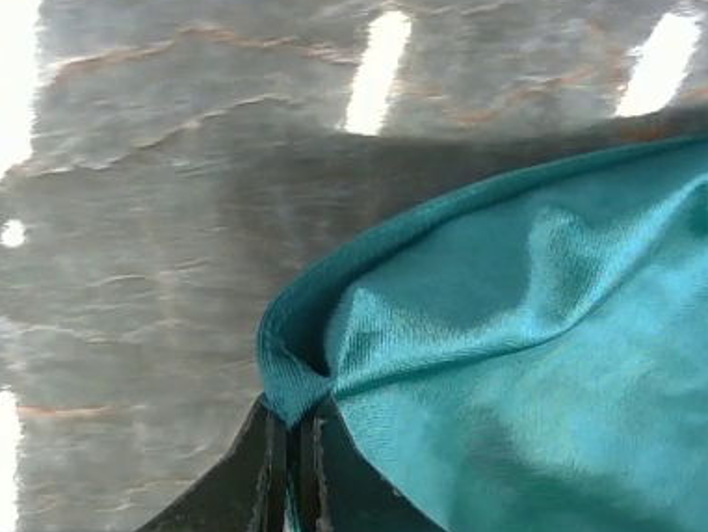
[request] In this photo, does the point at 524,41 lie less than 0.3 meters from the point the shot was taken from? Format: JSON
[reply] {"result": true}
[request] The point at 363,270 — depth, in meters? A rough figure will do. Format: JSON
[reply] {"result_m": 0.18}
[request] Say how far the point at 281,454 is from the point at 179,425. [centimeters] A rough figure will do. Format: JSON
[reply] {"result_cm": 12}
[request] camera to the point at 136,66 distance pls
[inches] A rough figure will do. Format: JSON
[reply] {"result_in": 6}
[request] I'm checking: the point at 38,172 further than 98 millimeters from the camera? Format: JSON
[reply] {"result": true}
